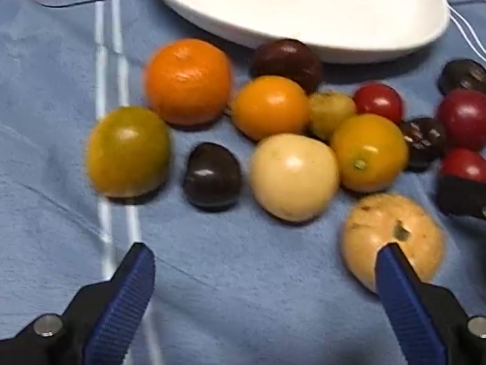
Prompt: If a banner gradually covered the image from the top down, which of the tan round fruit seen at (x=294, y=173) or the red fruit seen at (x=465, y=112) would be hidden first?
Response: the red fruit

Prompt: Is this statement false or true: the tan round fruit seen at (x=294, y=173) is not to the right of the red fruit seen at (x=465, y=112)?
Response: true

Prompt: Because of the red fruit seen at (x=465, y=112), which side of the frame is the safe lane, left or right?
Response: left

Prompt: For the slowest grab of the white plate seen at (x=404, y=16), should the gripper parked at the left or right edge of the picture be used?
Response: left

